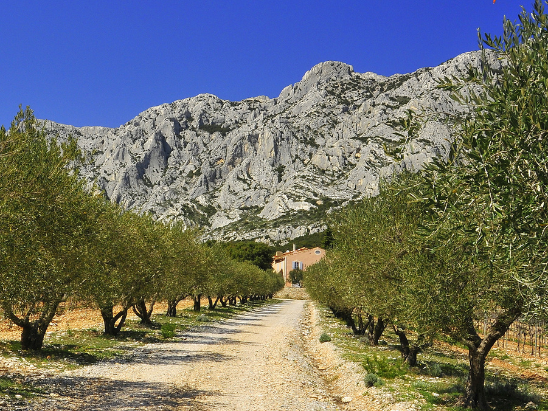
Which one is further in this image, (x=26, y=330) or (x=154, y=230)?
(x=154, y=230)

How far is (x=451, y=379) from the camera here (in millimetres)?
23316

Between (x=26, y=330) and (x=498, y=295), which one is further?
(x=26, y=330)

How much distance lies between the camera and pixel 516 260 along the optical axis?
7555 millimetres

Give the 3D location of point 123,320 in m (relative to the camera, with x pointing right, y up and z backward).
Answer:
(-10.45, -7.95, -32.31)

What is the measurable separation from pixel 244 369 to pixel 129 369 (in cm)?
558

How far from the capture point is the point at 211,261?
176 ft

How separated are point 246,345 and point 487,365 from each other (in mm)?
15447

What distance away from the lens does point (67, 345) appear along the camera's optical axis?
24.7 metres

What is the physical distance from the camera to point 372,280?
25.9 m

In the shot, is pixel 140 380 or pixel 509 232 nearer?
pixel 509 232

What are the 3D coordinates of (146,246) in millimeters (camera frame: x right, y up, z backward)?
(-8626, -2784, -31854)

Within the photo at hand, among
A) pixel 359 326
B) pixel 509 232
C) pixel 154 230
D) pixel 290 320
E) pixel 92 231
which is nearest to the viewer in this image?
pixel 509 232

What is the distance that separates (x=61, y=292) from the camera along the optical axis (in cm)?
2069

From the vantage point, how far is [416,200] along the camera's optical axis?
891 cm

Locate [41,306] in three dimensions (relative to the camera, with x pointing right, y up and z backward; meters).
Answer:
(-10.49, -4.58, -20.66)

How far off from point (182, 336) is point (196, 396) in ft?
63.9

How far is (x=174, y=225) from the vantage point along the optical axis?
43.3m

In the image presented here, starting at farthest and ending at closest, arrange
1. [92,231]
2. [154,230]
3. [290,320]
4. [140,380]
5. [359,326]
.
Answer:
[290,320] → [359,326] → [154,230] → [92,231] → [140,380]

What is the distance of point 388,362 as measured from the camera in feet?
81.2

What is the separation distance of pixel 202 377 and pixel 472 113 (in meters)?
15.6

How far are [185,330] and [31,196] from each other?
26.1m

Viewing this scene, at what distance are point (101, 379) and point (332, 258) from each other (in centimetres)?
2961
